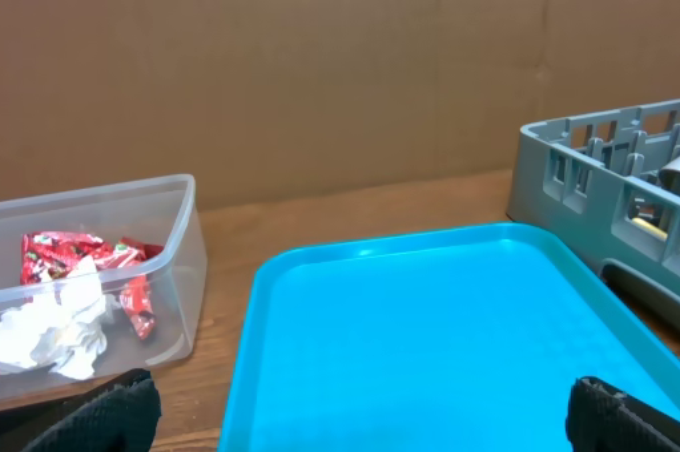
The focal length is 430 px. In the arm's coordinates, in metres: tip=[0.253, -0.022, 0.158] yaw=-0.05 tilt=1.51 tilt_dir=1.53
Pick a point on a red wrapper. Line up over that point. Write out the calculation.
Red wrapper: at (53, 250)
Where the gripper would land: below the picture
Offset right in the picture ≈ -0.311 m
Offset up in the picture ≈ 0.288 m
Picture right, in the arm's axes = (cos(yaw), sin(yaw)) = (cos(-0.05), sin(-0.05)) = (0.999, -0.050)
Picture up, in the arm's axes = (-sin(yaw), cos(yaw)) = (0.050, 0.999)
Move = offset right * picture right + offset up * picture up = -0.311 * (0.999, -0.050) + 0.288 * (0.050, 0.999) = (-0.296, 0.303) m
New position = tip + move = (0.253, -0.022) + (-0.296, 0.303) = (-0.043, 0.281) m
Distance to move = sqrt((-0.296)^2 + 0.303^2) = 0.424 m
Lined up before the move (within 0.02 m)? 0.424 >= 0.02, so no
